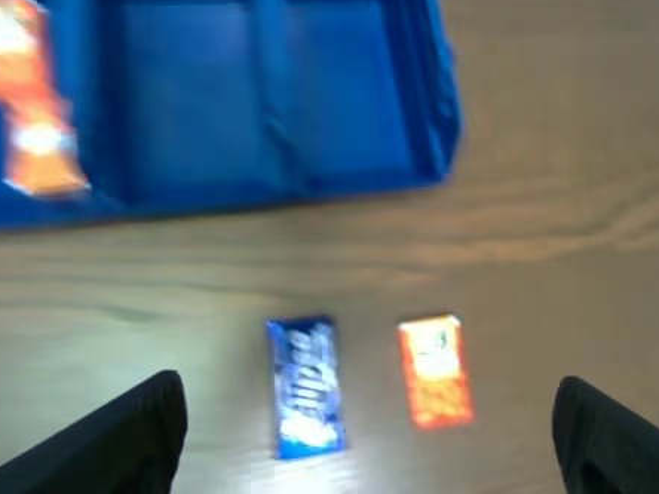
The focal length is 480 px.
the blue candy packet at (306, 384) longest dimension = 75 millimetres
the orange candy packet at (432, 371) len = 64 millimetres
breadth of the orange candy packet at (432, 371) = 37 millimetres
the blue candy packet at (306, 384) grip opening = 35 millimetres
